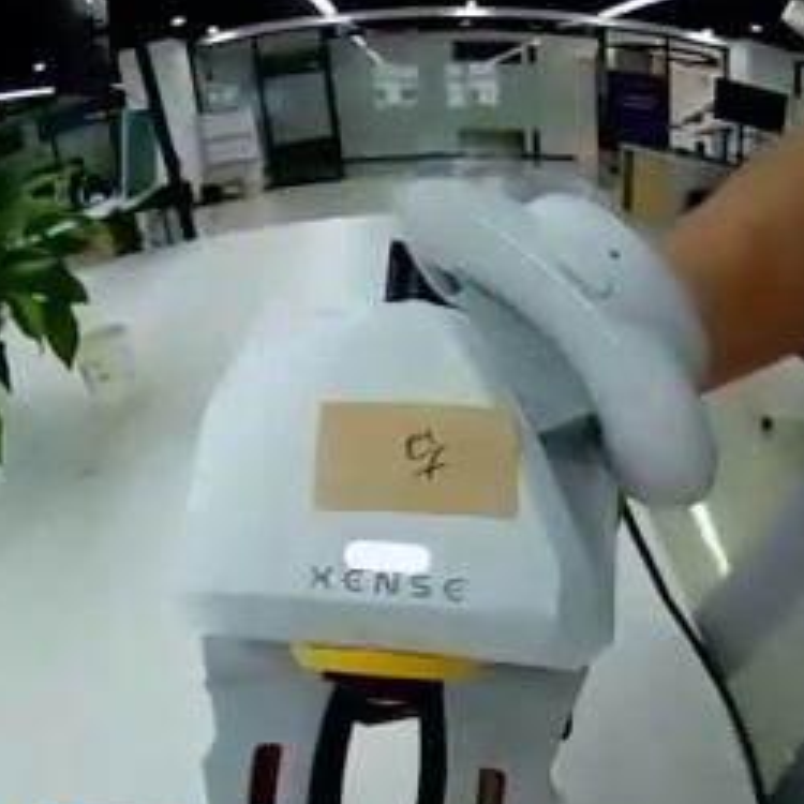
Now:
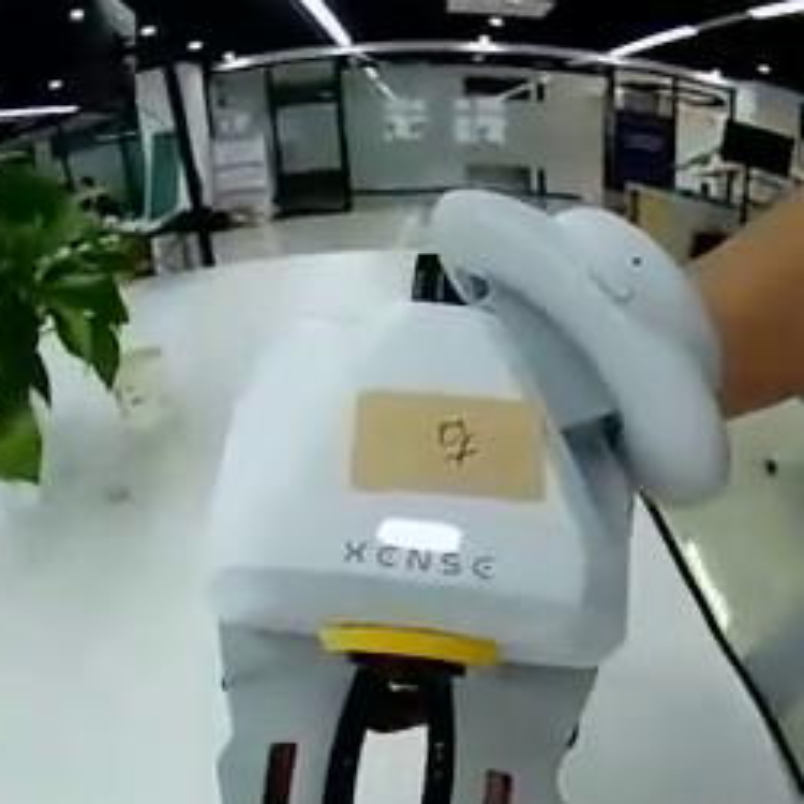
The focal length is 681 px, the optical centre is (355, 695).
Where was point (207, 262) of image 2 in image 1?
[189, 235]
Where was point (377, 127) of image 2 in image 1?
[368, 94]
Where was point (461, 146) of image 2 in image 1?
[454, 111]
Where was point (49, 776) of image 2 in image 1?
[4, 744]
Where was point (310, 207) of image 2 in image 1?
[302, 176]
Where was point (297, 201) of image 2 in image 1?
[288, 170]
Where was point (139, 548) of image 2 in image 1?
[99, 522]
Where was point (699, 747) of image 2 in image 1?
[640, 703]
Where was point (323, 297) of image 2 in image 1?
[298, 266]
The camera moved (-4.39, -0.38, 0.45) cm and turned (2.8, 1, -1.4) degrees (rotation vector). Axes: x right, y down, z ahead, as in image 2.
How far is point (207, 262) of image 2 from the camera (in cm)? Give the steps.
In image 1: (189, 235)
Lens distortion: too large to triangulate
Depth ≈ 149.2 cm
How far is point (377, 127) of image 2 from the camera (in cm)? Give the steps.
In image 1: (368, 94)
Lens distortion: too large to triangulate
Depth ≈ 432.2 cm
